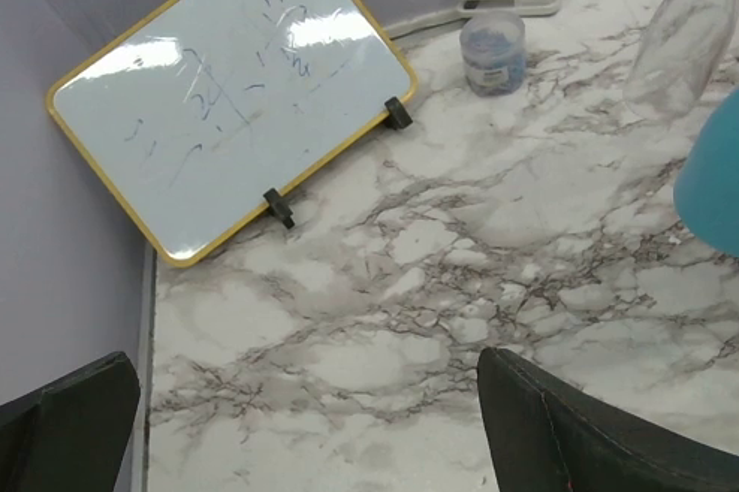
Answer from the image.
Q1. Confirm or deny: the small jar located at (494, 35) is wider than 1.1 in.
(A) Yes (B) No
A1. A

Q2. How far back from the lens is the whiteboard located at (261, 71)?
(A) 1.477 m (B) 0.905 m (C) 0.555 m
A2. C

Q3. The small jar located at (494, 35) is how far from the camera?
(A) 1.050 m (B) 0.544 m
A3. B

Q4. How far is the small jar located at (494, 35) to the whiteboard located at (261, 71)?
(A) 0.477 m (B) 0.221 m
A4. B

